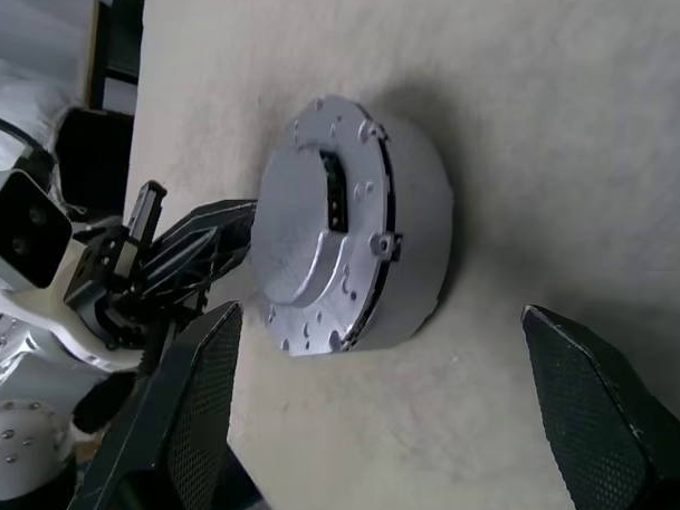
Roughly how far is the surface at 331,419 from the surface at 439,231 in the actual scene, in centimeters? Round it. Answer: 9 cm.
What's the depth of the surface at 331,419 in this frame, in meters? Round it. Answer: 0.17 m.
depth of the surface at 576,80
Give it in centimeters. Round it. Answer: 10 cm.
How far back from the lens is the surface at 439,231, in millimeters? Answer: 120 mm.
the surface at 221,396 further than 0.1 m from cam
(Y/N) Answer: N.
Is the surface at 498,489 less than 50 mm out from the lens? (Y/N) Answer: N.
